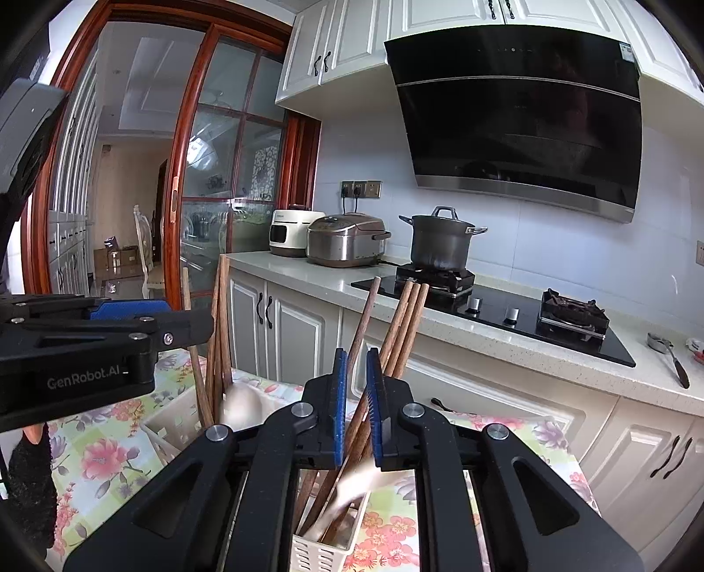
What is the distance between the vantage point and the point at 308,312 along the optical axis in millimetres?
852

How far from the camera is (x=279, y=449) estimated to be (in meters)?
0.06

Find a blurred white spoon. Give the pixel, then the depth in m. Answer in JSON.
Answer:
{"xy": [348, 493], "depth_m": 0.144}

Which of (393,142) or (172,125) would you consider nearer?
(393,142)

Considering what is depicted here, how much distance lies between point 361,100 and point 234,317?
4.050ft

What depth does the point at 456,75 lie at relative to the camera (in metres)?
0.65

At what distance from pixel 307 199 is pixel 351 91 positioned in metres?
0.72

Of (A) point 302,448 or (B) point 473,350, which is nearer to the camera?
(A) point 302,448

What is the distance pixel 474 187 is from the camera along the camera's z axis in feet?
2.99

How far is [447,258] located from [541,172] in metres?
0.48

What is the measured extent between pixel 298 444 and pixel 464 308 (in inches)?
26.15

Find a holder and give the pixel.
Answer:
(321, 550)

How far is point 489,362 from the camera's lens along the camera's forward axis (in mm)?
504

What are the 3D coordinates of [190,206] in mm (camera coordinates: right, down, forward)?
(-826, -428, 1146)

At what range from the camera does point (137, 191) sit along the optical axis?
3.83 meters

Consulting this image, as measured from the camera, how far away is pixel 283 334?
0.97 meters

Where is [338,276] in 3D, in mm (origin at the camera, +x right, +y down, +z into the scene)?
(-51, -48, 910)

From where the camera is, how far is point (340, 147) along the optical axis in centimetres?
139.8

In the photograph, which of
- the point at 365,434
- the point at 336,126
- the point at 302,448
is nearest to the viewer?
the point at 302,448
